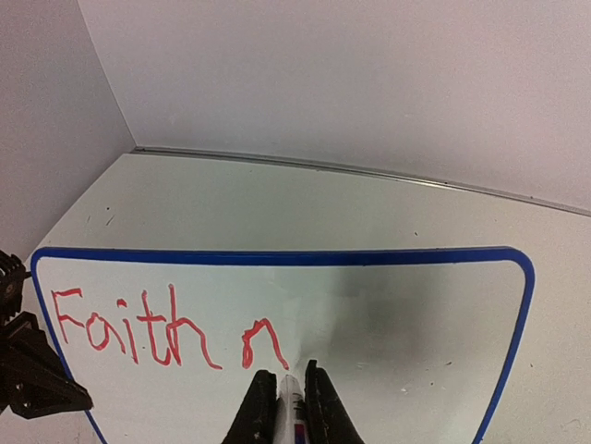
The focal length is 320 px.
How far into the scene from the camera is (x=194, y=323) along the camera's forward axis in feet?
0.50

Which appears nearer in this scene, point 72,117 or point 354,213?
point 354,213

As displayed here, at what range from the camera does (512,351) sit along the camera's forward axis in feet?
0.44

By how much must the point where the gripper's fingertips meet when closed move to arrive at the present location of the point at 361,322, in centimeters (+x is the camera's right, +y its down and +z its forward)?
(3.2, -0.5, 4.6)

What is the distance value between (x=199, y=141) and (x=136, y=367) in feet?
1.77

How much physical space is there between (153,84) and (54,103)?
21.6 centimetres

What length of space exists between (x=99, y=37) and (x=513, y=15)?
0.73 metres

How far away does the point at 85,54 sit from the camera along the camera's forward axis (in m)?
0.52

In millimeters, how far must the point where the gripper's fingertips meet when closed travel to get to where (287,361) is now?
60

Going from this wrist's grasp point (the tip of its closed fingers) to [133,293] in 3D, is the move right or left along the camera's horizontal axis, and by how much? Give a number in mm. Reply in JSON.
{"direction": "left", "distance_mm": 85}

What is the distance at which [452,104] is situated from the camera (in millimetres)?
375

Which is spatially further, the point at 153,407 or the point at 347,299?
the point at 153,407

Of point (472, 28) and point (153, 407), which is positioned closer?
point (153, 407)

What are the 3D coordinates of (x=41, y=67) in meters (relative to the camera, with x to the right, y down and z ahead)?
(-0.480, -0.302, 0.438)

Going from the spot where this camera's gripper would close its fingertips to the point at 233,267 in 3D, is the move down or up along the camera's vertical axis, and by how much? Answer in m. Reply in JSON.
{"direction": "up", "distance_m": 0.031}

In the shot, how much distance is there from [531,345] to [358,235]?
0.828 feet

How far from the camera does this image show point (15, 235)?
0.46 meters

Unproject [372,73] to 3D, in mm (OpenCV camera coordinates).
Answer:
(116, -206, 394)

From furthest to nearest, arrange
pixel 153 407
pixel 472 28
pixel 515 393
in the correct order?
pixel 472 28, pixel 515 393, pixel 153 407

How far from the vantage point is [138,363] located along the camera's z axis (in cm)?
16.7

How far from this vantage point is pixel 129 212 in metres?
0.52

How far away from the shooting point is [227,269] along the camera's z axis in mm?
141

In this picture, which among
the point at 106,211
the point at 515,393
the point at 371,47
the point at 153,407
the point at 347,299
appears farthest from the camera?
the point at 106,211

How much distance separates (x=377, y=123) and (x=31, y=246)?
68.1cm

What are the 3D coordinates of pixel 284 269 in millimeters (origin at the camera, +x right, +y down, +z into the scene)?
(-1, 20, 138)

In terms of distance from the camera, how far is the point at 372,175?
1.587 feet

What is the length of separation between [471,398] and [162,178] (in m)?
0.58
